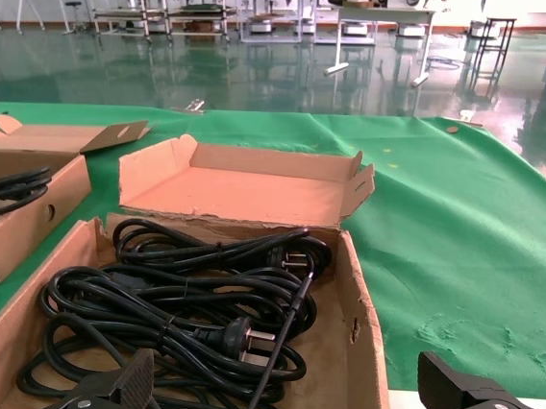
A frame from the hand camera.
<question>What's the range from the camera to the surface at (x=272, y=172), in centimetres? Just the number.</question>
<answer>51.6</answer>
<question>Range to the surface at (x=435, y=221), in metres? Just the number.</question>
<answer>0.429</answer>
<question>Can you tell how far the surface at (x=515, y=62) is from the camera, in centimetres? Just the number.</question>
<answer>355.9</answer>
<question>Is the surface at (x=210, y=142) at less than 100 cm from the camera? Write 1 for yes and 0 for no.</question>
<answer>1</answer>
